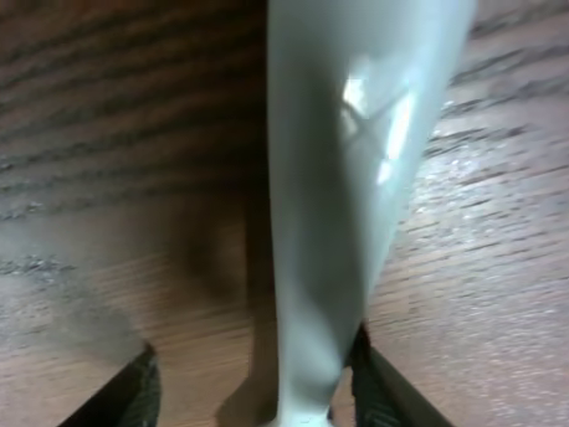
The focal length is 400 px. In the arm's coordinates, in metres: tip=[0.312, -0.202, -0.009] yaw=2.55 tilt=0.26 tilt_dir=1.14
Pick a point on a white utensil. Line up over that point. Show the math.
White utensil: at (349, 186)
Where the gripper would land: (244, 360)
Gap right in the image ≈ 0.015 m
Gap up in the image ≈ 0.052 m
Image right, in the arm's axes = (cos(yaw), sin(yaw)) = (cos(2.55), sin(2.55)) = (-0.830, 0.558)
Image up, in the arm's axes = (-sin(yaw), cos(yaw)) = (-0.558, -0.830)
Move = gap right · image right + gap up · image up = 0.015 · (-0.830, 0.558) + 0.052 · (-0.558, -0.830) = (-0.041, -0.035) m
New position = tip + move = (0.312, -0.202) + (-0.041, -0.035) = (0.271, -0.237) m
Distance to move = √((-0.041)² + (-0.035)²) = 0.054 m
Already lined up (within 0.02 m)? 0.054 ≥ 0.02, so no
